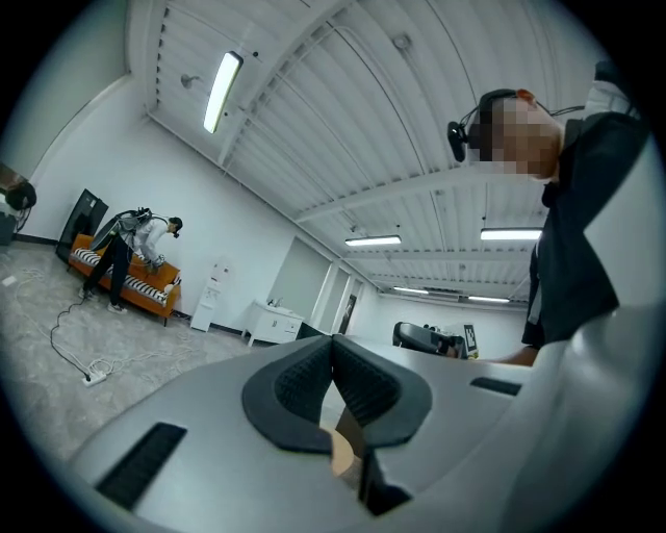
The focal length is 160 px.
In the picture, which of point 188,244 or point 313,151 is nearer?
point 313,151

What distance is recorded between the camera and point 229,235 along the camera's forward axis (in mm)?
2639

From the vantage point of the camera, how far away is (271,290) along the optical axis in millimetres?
3323

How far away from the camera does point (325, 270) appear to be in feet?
15.010

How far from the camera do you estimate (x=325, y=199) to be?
9.061 feet

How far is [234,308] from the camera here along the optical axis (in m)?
2.684

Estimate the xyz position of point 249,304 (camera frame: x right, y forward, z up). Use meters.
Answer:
(-1.662, 2.902, -0.854)

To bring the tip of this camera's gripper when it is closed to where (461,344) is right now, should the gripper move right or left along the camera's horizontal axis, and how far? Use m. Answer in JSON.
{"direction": "right", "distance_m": 0.207}

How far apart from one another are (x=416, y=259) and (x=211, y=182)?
4.446 meters

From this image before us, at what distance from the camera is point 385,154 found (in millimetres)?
1586

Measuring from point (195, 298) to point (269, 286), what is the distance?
146.1 cm

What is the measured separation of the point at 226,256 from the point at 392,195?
2766 millimetres

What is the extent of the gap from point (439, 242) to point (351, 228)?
5.743ft

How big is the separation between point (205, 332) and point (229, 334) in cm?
49.7

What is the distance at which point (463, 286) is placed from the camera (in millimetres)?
3638

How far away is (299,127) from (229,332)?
352.3cm

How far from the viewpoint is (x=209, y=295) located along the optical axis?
6.984 ft

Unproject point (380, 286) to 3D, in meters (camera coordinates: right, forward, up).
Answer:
(1.745, 5.488, -0.888)

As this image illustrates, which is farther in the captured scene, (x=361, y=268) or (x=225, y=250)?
(x=361, y=268)

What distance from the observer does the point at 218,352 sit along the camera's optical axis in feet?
5.526

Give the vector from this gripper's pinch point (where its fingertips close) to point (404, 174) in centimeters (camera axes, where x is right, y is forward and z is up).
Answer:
(90.8, 163.0, 116.6)

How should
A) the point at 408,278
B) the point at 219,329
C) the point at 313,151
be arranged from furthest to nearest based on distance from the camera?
the point at 408,278 → the point at 219,329 → the point at 313,151

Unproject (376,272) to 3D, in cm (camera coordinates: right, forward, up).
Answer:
(149.6, 519.0, -33.9)

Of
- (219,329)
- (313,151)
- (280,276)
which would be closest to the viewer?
(313,151)

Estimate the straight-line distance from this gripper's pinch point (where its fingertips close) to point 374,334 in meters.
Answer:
5.515

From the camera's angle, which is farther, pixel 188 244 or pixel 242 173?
pixel 242 173

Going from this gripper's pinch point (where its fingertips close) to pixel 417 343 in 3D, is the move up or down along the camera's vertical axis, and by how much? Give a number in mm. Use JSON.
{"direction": "down", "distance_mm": 63}
